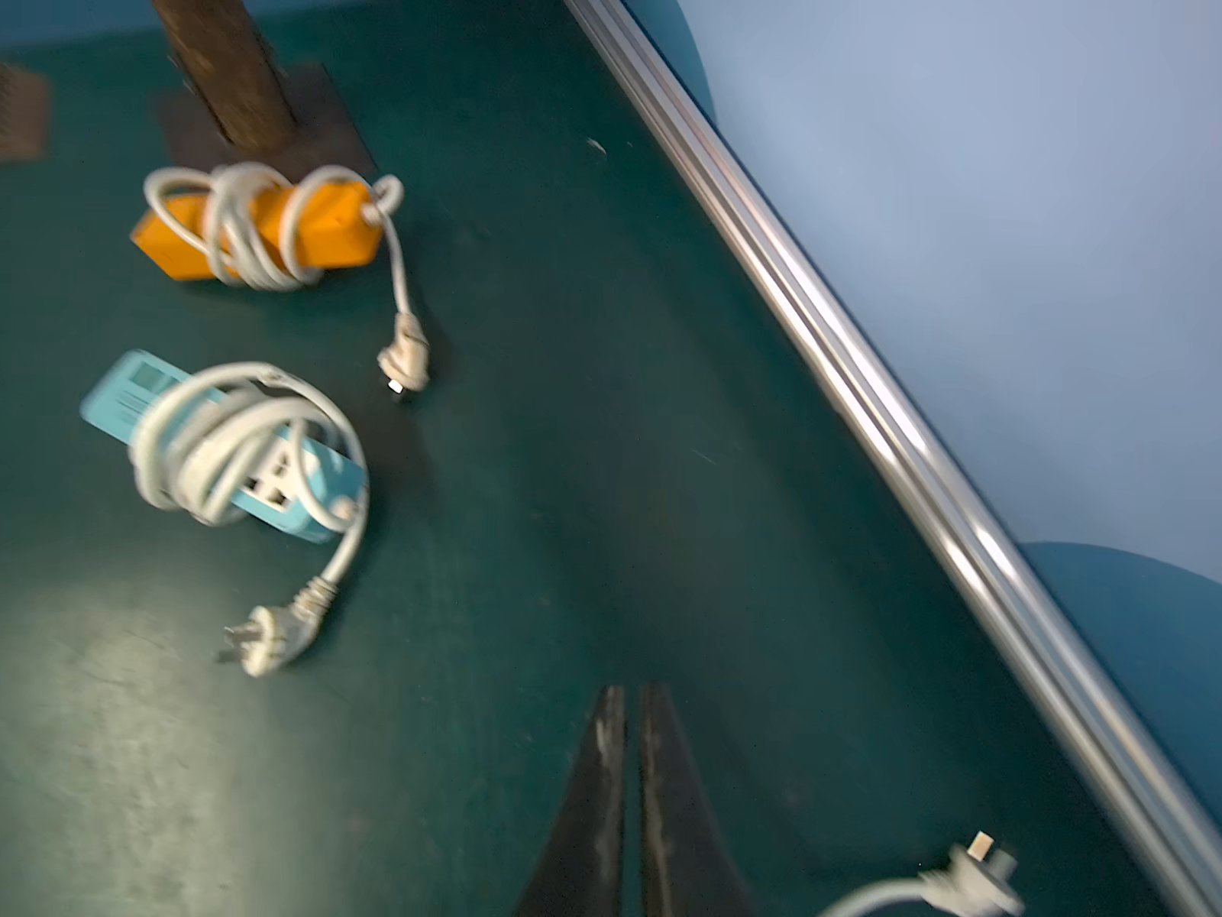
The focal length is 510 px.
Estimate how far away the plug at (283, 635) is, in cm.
28.9
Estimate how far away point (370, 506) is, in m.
0.363
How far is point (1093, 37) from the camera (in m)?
0.247
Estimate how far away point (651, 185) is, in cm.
53.0
